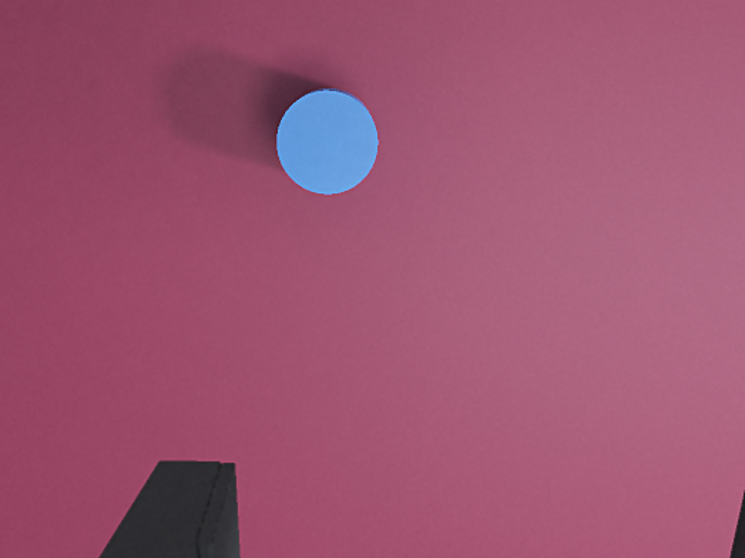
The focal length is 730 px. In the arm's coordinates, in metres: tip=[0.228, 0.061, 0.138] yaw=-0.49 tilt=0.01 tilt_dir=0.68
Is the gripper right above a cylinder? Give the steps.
Cylinder: at (326, 141)
Where the gripper would land: (395, 229)
Gap right in the image: about -0.026 m
Gap up in the image: about 0.035 m
Image right, in the arm's axes = (cos(yaw), sin(yaw)) = (cos(-0.49), sin(-0.49)) = (0.882, -0.471)
Image up, in the arm's axes = (-sin(yaw), cos(yaw)) = (0.471, 0.882)
Move = gap right * image right + gap up * image up = -0.026 * (0.882, -0.471) + 0.035 * (0.471, 0.882) = (-0.006, 0.043) m
Target = tip + move = (0.228, 0.061) + (-0.006, 0.043) = (0.222, 0.104) m
Distance to move = sqrt((-0.006)^2 + 0.043^2) = 0.043 m
Lined up (within 0.02 m)? 0.043 >= 0.02, so no
